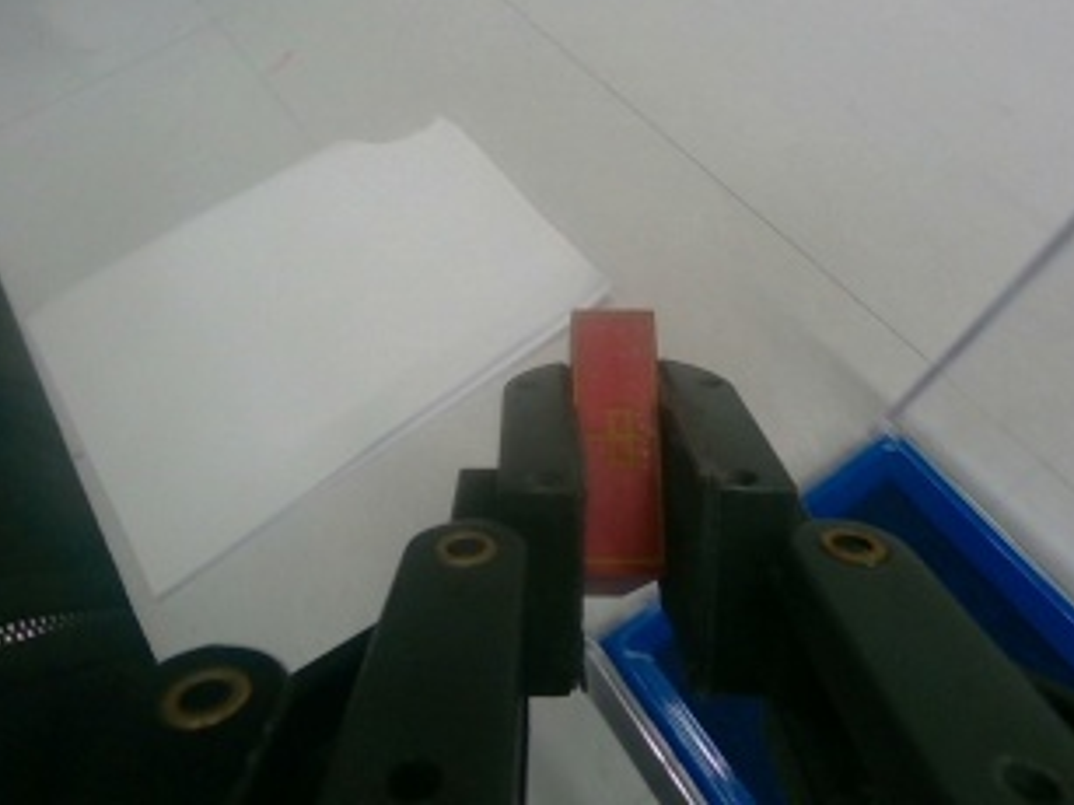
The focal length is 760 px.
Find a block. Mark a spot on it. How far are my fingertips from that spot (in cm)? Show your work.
Where the fingertips would meet: pixel (604, 428), depth ≈ 11.2 cm
Block: pixel (617, 439), depth ≈ 9.4 cm
Ahead = object depth − fingertip depth = 9.4 − 11.2 = -1.8 cm
Right of the fingertips ≈ 0.0 cm
Down from the fingertips ≈ 0.0 cm
Distance = √(ahead² + right² + down²) = √((-1.8)² + 0.0² + 0.0²) = 1.8 cm
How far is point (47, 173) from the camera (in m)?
0.261
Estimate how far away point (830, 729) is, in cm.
6.3
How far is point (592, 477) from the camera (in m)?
0.092
